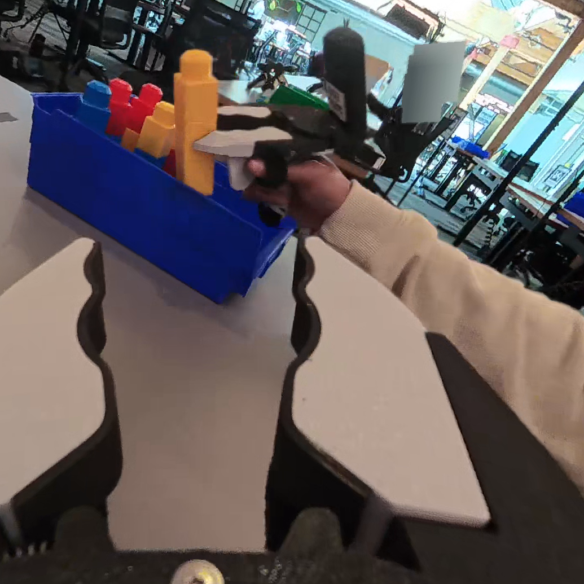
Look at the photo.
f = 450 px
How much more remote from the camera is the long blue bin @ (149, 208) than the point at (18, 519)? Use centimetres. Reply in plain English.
by 38.3 centimetres
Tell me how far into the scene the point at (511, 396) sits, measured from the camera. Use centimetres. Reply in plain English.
47.4 centimetres.
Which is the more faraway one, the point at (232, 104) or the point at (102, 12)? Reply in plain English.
The more distant is the point at (102, 12).
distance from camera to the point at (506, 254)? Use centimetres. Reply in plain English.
Looks like 380.8 centimetres.
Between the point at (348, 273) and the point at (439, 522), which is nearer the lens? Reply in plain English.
The point at (439, 522) is in front.
